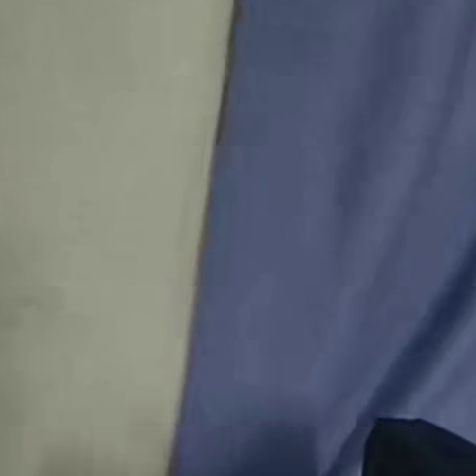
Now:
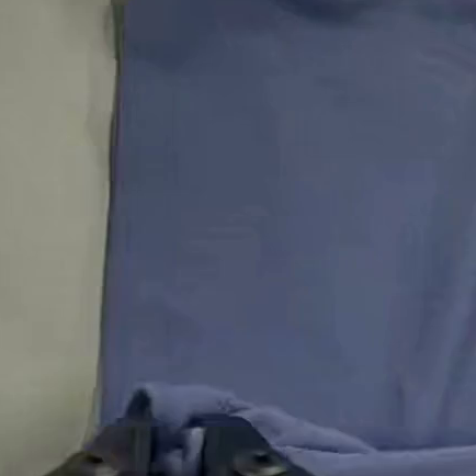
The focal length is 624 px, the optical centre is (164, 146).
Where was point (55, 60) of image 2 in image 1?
out of view
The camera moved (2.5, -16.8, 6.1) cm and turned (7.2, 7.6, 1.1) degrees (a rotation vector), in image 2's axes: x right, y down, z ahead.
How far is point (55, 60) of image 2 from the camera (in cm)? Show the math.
In image 1: out of view, so can't triangulate
Estimated depth ≈ 21.8 cm
